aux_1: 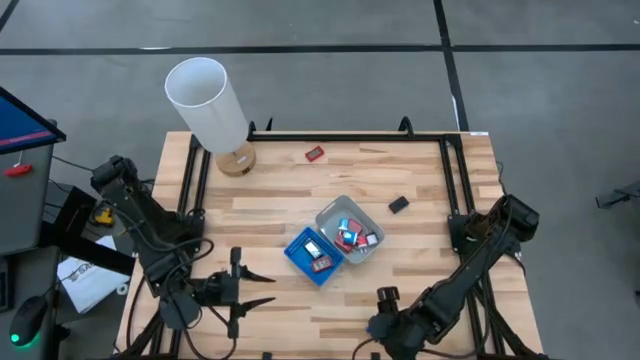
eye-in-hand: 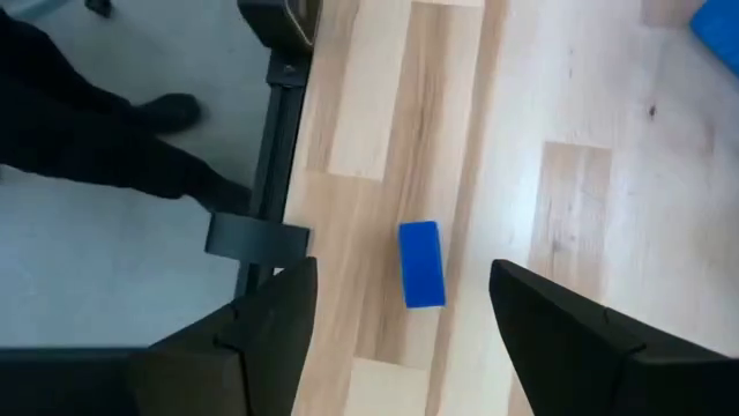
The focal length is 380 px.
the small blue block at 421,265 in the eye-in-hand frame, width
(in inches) 0.6 inches.
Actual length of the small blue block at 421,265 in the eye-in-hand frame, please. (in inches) 1.3 inches.
